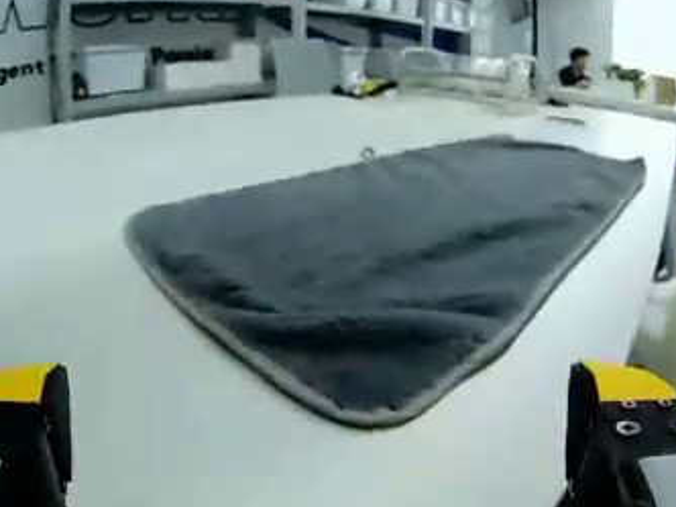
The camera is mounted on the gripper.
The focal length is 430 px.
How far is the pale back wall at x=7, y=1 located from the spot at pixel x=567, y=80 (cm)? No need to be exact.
Estimated: 531 centimeters.
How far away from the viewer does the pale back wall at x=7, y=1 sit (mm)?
That's 1650 millimeters.
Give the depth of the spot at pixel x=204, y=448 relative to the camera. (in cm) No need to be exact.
It's roughly 16 centimeters from the lens.
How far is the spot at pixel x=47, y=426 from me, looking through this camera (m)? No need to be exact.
0.07 meters.
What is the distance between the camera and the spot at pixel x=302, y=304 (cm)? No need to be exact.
The spot at pixel x=302, y=304 sits about 26 centimeters away.
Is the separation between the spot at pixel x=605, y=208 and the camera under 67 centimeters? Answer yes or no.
Yes
